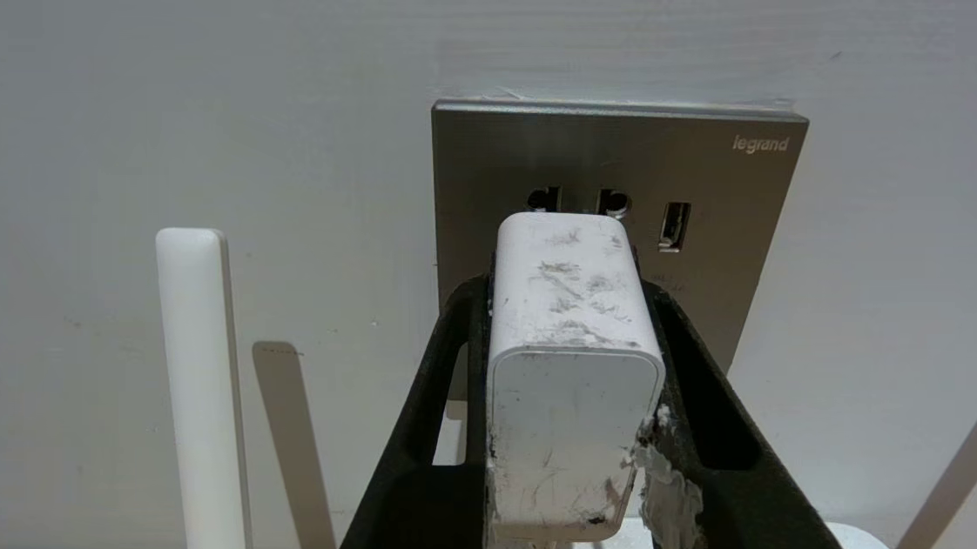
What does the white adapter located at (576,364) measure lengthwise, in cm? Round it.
It's about 7 cm long.
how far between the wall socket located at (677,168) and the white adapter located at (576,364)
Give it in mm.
About 62 mm.
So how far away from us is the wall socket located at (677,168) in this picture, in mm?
Somewhere near 128 mm.
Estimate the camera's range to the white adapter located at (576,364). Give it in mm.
About 90 mm.
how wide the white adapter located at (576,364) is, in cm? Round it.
Something like 3 cm.
